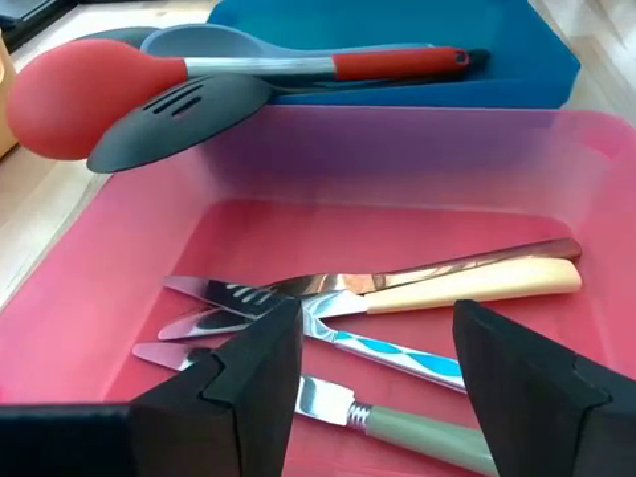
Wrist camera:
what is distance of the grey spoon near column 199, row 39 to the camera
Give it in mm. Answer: 277
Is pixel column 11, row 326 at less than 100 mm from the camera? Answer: no
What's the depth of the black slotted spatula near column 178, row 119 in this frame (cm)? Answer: 21.4
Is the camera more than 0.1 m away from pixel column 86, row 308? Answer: yes
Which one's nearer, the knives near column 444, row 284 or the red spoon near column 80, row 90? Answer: knives
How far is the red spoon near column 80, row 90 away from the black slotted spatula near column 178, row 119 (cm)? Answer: 8.2
